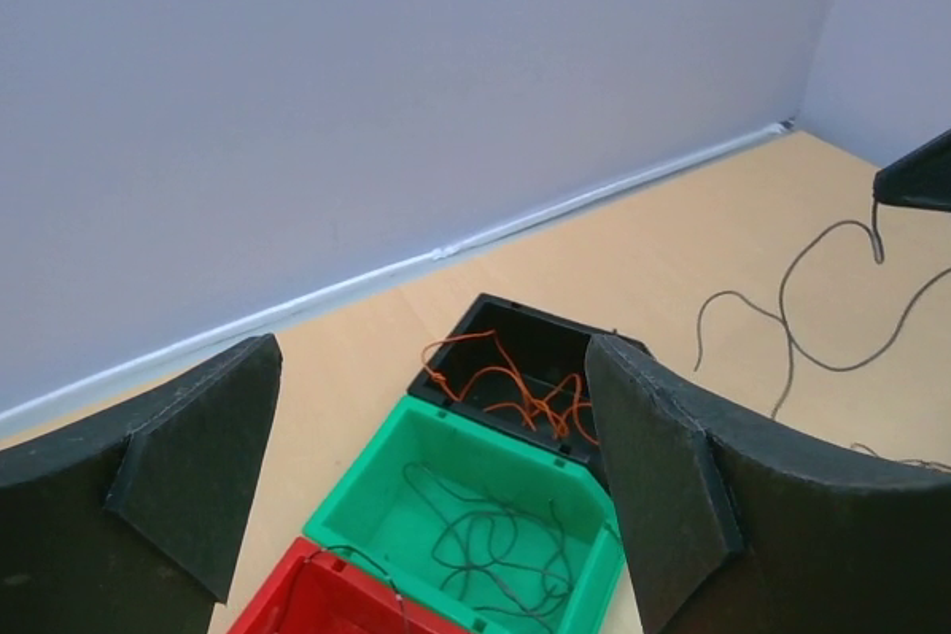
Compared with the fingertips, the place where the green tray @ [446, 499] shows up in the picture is lower.
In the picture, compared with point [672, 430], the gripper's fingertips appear higher.
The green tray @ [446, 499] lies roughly 34.7 cm from the fingertips.
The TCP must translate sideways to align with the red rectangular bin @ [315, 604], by 8.2 cm left.
